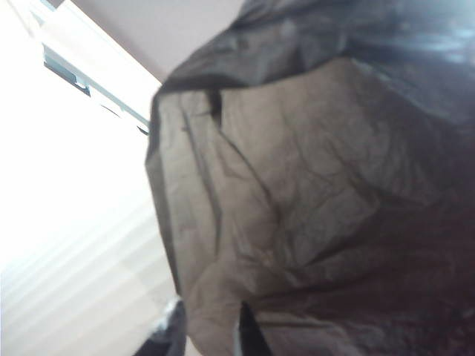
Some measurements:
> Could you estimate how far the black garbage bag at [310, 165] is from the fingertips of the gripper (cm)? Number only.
5.1
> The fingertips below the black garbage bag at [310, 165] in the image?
yes
